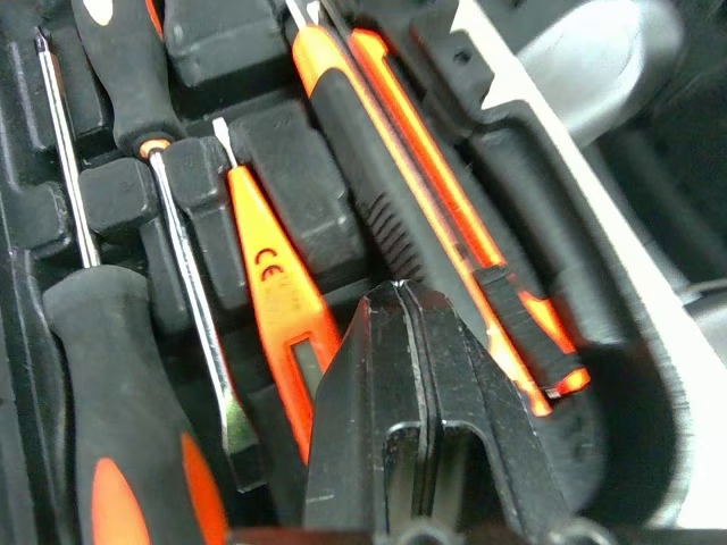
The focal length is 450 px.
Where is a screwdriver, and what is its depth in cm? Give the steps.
Location: (297, 326)
Opposite edges: (252, 294), (309, 276)
Apparent size = √((309 − 252)² + (294 − 276)²) = 60 px
True size ≈ 1.5 cm
Depth = focal length × true size ÷ apparent size = 450 × 1.5 ÷ 60 = 11.2 cm
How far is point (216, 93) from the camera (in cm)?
14.1
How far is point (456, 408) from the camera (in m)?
0.061
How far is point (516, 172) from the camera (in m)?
0.119
